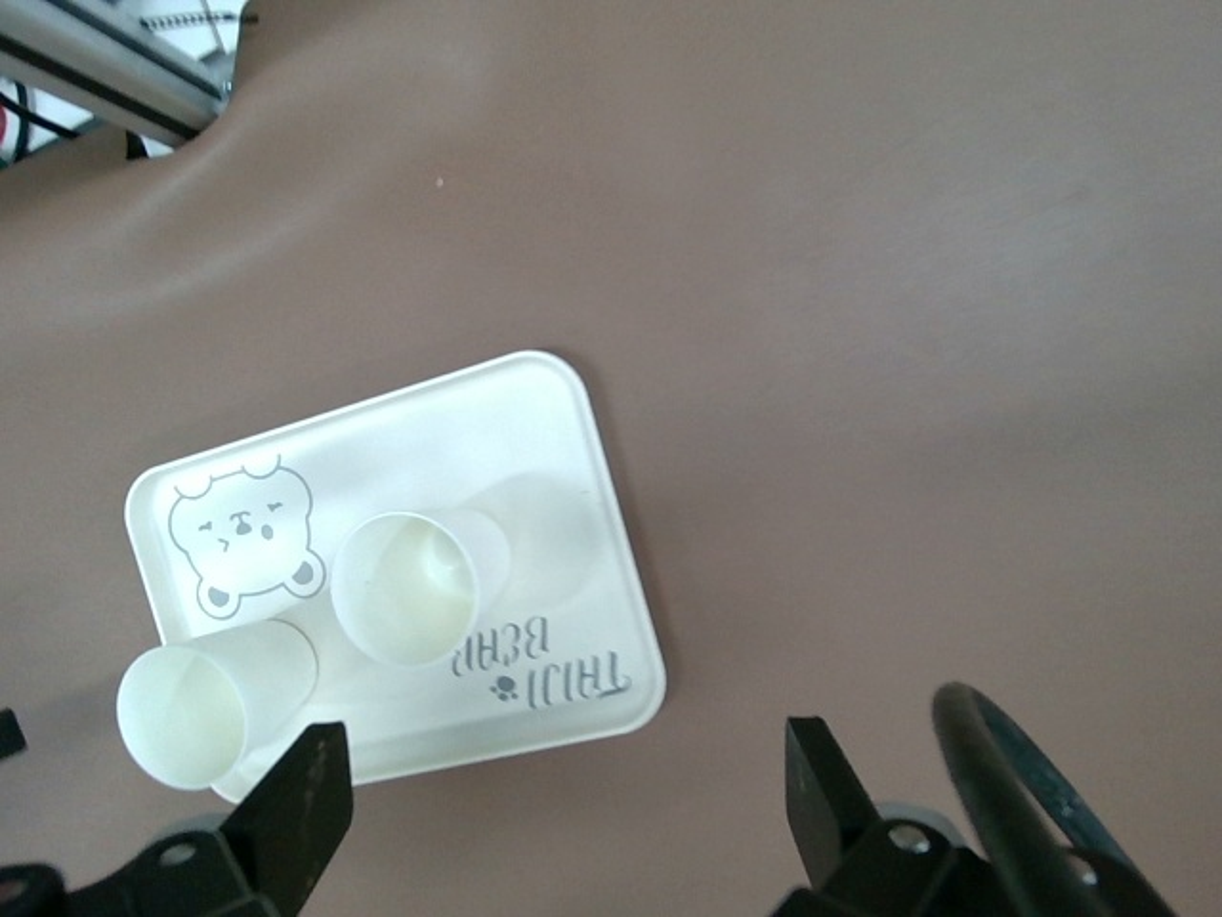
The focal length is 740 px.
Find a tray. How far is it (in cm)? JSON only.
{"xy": [575, 428], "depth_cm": 40.9}
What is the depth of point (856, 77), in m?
0.374
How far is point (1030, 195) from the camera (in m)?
0.364
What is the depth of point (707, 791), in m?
0.415
